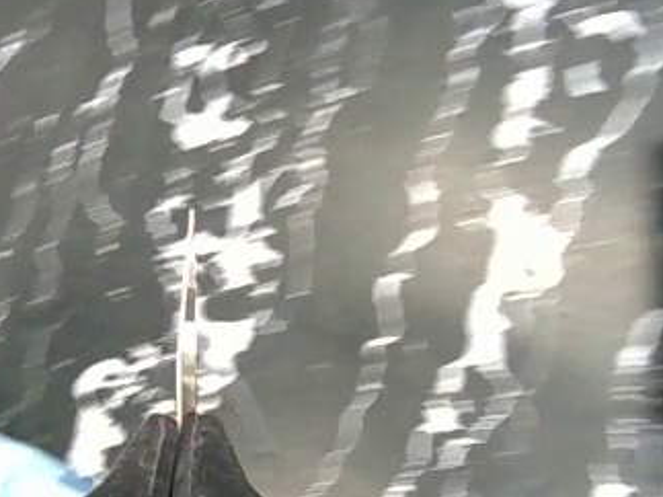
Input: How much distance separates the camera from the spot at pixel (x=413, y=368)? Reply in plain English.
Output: It's 33.7 cm away.
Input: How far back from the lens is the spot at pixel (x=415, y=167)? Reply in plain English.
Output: It's roughly 34.0 cm from the lens.
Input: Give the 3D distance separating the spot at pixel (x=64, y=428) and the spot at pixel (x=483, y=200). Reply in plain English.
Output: 19.0 cm
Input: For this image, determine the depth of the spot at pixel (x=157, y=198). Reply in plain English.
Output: I'd estimate 35.4 cm.
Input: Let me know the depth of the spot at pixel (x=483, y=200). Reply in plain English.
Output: Roughly 33.6 cm from the viewpoint.
